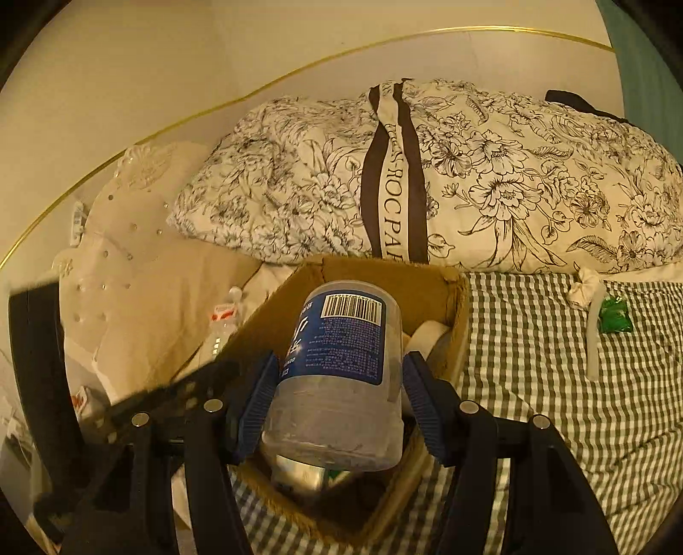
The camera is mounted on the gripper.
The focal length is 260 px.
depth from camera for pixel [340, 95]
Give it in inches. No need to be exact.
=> 40 in or so.
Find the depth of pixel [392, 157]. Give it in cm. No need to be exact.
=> Looks like 45 cm.
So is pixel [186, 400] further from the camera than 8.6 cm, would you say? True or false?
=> True.
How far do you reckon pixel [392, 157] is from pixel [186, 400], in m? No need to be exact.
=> They're about 0.49 m apart.
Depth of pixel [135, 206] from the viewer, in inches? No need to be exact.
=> Pixel [135, 206] sits about 31 in away.
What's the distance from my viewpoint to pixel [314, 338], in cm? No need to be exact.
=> It's 11 cm away.
